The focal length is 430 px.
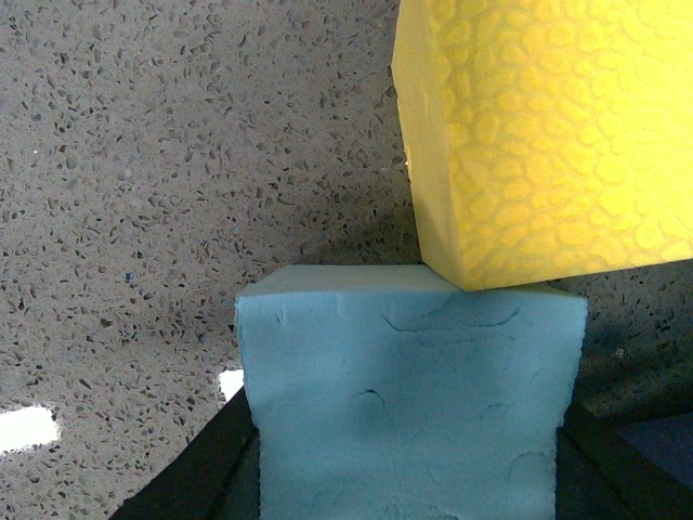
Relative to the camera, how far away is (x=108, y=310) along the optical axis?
4.92 inches

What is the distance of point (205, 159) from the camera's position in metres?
0.120

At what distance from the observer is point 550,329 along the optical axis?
71mm

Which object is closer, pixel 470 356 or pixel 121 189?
pixel 470 356

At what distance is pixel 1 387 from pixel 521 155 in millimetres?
154

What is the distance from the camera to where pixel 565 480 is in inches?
2.84

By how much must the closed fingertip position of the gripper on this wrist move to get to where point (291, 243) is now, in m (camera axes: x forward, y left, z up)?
(0.021, 0.023, 0.029)

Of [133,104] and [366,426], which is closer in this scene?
[366,426]

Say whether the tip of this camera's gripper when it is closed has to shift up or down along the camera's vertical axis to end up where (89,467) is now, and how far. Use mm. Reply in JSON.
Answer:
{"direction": "down", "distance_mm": 39}

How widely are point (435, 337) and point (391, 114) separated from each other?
7.0 cm

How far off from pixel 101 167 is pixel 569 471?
0.438 feet

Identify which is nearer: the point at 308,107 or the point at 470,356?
the point at 470,356

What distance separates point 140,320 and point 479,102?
0.357 feet

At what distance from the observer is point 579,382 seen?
127 mm

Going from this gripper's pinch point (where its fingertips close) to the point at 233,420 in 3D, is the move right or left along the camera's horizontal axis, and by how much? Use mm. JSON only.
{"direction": "left", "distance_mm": 27}

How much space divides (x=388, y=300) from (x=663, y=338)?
4.09 inches

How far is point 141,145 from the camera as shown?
0.395 ft

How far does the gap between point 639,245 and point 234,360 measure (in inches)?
4.03

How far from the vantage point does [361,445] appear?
7.4cm

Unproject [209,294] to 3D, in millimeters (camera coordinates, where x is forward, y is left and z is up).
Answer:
(123, 39, -8)

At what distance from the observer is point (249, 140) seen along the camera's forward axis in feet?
0.391

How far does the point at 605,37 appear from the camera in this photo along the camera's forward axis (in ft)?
0.200

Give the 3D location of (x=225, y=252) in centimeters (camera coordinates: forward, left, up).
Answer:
(12.2, 3.4, 0.4)

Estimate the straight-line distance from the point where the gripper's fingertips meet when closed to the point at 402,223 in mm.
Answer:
40

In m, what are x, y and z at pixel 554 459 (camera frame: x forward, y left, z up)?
(0.075, -0.036, -0.034)
